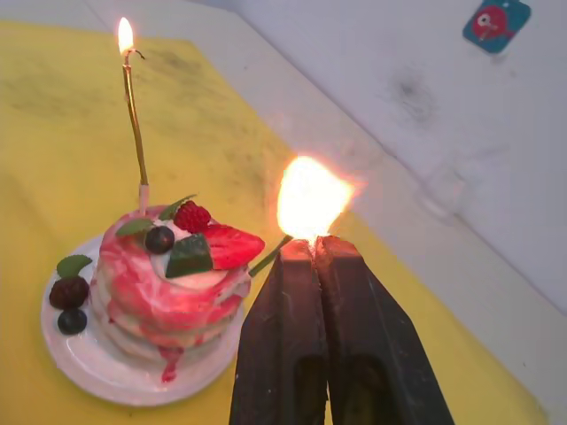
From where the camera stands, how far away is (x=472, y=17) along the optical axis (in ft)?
1.781

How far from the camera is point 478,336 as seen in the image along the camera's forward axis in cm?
41.0

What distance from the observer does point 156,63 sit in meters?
0.460

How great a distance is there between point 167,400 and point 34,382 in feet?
0.222

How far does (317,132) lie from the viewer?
58.2cm

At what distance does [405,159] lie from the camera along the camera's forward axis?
66.2 cm

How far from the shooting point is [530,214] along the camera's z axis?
1.822 ft

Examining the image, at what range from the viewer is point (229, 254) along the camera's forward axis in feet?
0.605

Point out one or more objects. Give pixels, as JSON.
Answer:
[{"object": "large flame", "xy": [309, 196]}]

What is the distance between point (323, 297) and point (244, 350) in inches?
0.79

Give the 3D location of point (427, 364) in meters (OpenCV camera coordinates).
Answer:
(0.026, 0.027, 0.061)

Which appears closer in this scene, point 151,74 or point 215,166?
point 215,166

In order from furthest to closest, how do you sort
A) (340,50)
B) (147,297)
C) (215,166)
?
(340,50) → (215,166) → (147,297)

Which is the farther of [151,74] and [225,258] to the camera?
[151,74]

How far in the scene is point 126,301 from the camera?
0.549 feet

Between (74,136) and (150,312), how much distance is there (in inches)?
8.56

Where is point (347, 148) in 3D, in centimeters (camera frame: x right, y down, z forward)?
(11.2, -10.8, 59.6)

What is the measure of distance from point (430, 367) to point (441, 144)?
62.9cm
